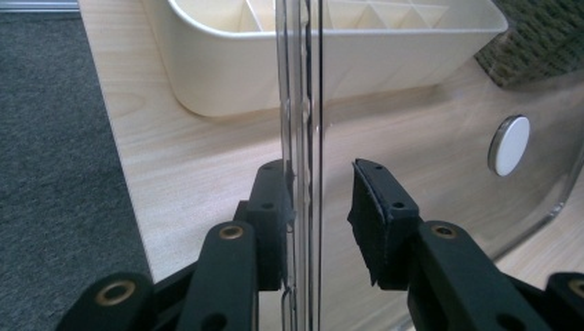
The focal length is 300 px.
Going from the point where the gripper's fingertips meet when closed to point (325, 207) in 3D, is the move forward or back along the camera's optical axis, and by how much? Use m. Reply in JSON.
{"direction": "forward", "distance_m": 0.090}

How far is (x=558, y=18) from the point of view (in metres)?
0.311

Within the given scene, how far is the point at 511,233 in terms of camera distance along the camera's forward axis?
25.5cm

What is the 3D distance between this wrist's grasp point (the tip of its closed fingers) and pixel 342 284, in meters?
0.097

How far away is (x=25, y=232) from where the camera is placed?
2.179ft

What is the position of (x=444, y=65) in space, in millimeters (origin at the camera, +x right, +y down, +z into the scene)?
(141, -93, 276)

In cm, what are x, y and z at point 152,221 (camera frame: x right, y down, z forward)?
(-7.7, 3.0, 16.2)

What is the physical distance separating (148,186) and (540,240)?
321mm

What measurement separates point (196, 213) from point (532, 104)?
16.96 inches

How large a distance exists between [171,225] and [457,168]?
0.243 metres

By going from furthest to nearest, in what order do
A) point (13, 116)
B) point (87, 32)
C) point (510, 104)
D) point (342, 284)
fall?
point (13, 116)
point (510, 104)
point (87, 32)
point (342, 284)

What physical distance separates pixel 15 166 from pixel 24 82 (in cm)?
25.4

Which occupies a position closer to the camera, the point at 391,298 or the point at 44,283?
the point at 391,298

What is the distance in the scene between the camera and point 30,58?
0.842 metres

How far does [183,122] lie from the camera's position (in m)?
0.196

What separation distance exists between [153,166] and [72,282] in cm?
67.6

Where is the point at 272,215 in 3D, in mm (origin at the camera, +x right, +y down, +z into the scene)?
(-5, 13, 76)

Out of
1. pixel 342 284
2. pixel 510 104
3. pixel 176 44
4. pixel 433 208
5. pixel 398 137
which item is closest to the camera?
pixel 176 44

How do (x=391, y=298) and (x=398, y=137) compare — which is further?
(x=398, y=137)

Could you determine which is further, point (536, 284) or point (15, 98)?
point (15, 98)

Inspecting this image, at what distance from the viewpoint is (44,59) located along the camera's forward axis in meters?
0.853

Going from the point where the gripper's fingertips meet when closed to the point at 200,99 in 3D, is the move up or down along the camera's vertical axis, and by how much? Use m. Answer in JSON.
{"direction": "up", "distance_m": 0.048}

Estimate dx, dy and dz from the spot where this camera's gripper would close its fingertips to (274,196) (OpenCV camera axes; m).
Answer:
(-0.014, 0.001, -0.031)

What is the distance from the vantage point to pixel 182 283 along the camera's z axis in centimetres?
6.7

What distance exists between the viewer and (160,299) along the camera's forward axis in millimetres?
63

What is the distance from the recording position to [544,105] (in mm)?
390

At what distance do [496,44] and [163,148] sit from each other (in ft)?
1.306
